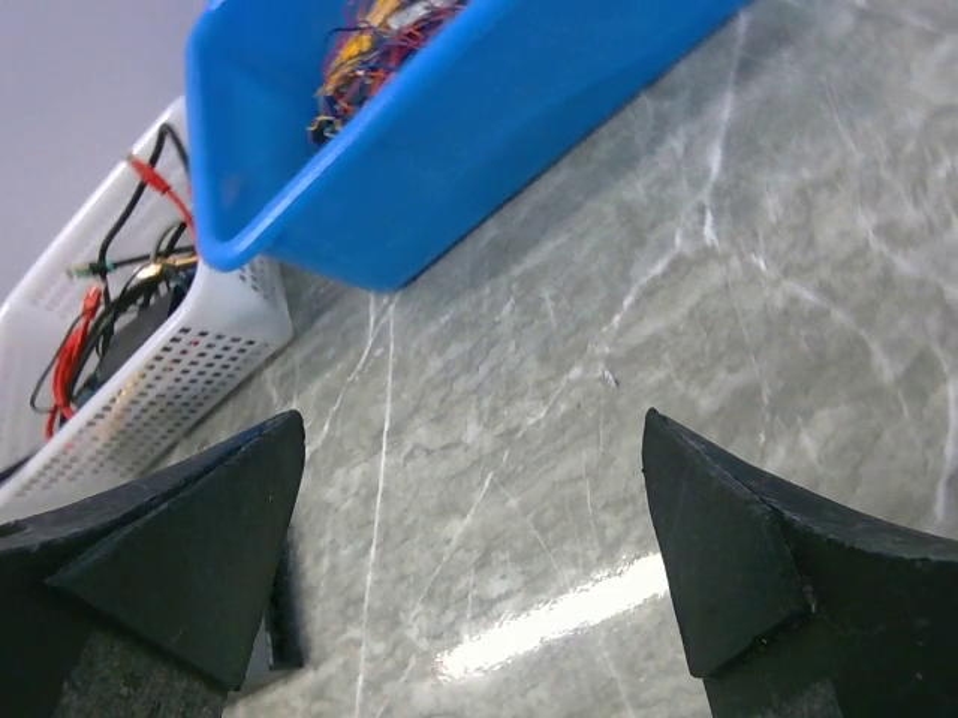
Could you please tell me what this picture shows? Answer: It shows two dark gripper fingers over a grey marbled surface, with a blue bin and a white perforated basket, both holding wires or cables, behind them.
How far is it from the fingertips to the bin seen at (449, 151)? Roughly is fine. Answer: 22 centimetres
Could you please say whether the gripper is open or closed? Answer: The gripper is open.
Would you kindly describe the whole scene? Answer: A grey, marble-patterned surface with pale veins fills most of the view, with a bright reflection near the bottom. Towards the top are a blue bin holding colourful wires and a white perforated basket holding red and black cables. Two dark gripper fingers reach in from the lower left and lower right.
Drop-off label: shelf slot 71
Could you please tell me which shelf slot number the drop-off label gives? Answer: The label gives shelf slot 71.
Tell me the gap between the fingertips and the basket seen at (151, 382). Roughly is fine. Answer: 36 centimetres
